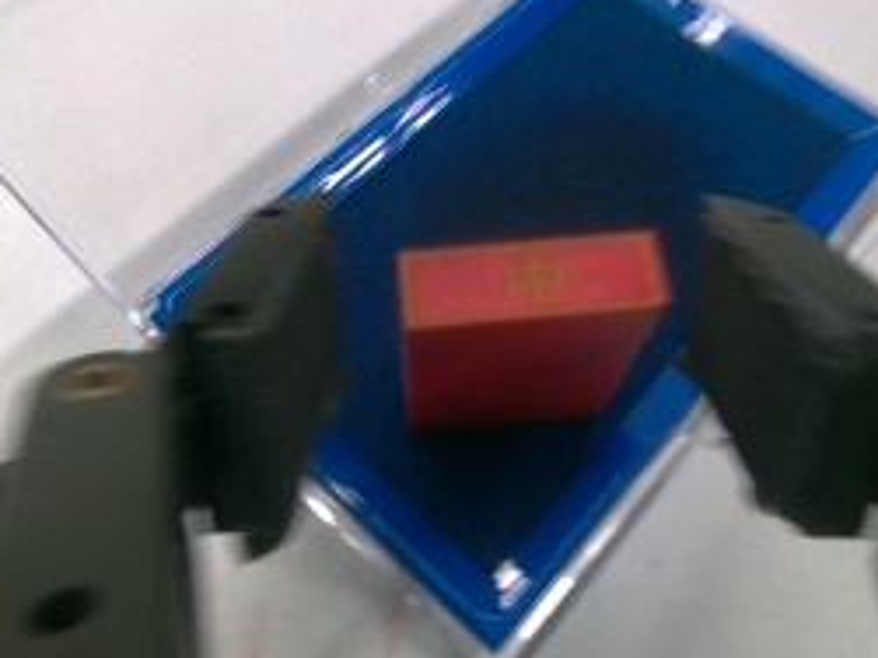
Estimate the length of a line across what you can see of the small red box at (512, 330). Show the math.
Physical size ≈ 3.3 cm
Edges: (405, 338), (660, 320)
Apparent size = sqrt((660 - 405)^2 + (338 - 320)^2) = 256 px
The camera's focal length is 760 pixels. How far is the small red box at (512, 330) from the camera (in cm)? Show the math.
Distance from the camera = focal length * physical size / apparent size = 760 * 3.3 / 256 = 9.8 cm
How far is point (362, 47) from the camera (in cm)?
18.1
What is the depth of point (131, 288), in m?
0.153
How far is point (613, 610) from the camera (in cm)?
13.0
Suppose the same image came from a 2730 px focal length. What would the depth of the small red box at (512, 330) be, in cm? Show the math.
Distance from the camera = focal length * physical size / apparent size = 2730 * 3.3 / 256 = 35.2 cm
